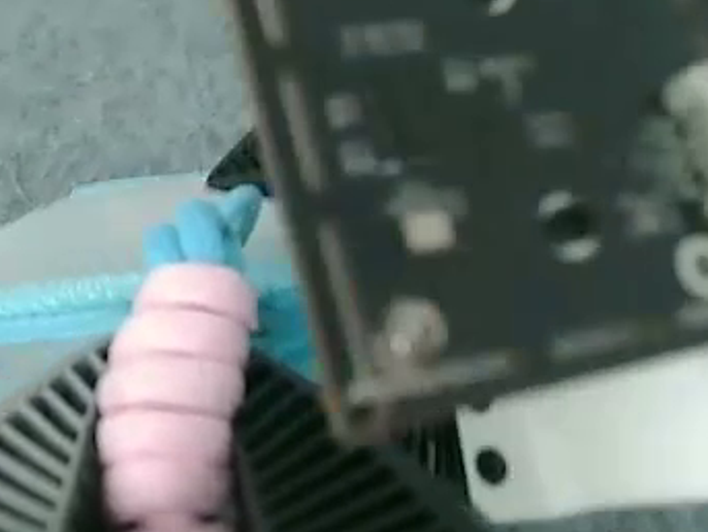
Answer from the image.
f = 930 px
the spot at pixel (560, 425) depth value: 13.5 centimeters
distance from camera to the spot at pixel (223, 106): 35.9 centimeters
lens-to-spot at pixel (120, 399) distance: 10.2 centimeters
3D dist the spot at pixel (176, 462) to the spot at pixel (298, 491): 1.4 centimeters
viewer distance to the spot at pixel (58, 497): 8.9 centimeters
point-to-point distance the spot at pixel (120, 399)–the spot at pixel (560, 425): 6.3 centimeters
